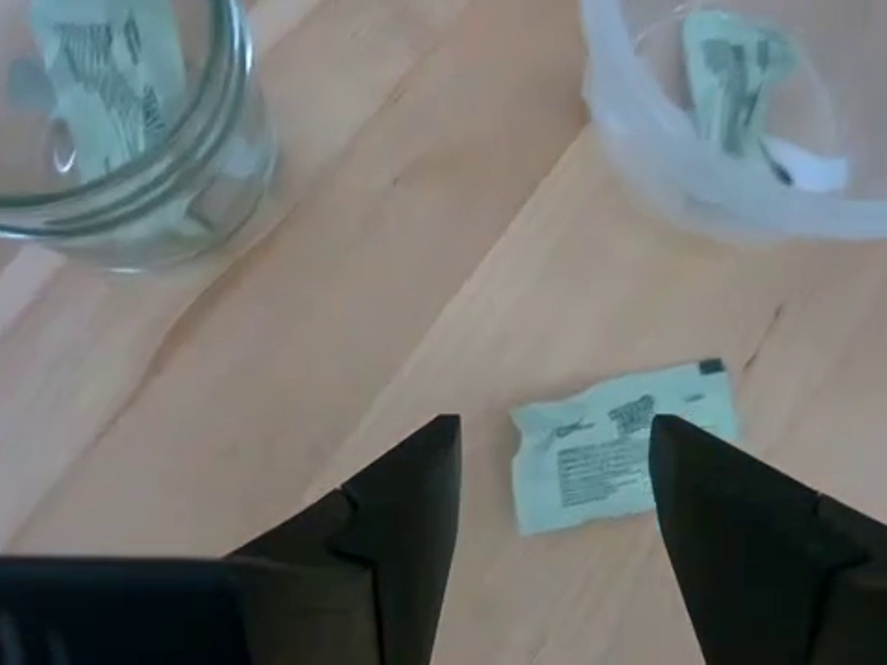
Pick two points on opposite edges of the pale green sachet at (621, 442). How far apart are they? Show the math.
Physical size ~ 3.2 cm
Edge pixels: (609, 381), (636, 511)
Size in the image = sqrt((636 - 609)**2 + (511 - 381)**2) = 133 px
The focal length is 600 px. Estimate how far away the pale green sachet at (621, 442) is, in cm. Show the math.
Depth = focal length * physical size / size in the image = 600 * 3.2 / 133 = 14.4 cm
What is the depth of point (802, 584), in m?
0.060
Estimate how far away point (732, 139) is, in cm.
16.4
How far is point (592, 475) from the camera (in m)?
0.146
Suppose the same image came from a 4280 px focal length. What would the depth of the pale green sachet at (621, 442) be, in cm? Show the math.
Depth = focal length * physical size / size in the image = 4280 * 3.2 / 133 = 103.0 cm
